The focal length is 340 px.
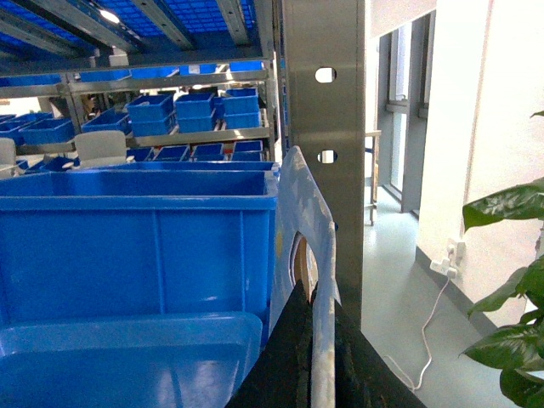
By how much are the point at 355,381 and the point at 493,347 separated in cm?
103.4

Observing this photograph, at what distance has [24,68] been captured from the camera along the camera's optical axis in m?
0.96

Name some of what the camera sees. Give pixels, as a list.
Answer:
- pale blue-white sheet [298,203]
- leafy plant [510,281]

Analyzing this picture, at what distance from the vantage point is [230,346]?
0.39 meters

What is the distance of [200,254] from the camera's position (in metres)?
0.41

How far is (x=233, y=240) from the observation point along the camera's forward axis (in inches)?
15.83

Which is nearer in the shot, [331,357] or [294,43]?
[331,357]

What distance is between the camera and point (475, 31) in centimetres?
136.3

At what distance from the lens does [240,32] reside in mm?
1008

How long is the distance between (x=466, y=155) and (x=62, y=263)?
1555 millimetres

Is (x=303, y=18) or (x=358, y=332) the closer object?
(x=358, y=332)

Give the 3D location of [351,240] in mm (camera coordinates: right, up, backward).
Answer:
(52, -20, -245)

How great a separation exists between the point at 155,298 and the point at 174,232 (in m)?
0.09

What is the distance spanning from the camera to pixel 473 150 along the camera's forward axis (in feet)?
4.73

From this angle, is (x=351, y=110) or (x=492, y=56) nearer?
(x=351, y=110)

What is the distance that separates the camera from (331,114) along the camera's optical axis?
8.71 inches

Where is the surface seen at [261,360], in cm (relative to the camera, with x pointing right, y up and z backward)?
(-0.3, -3.0, -6.8)

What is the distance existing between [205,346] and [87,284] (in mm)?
162
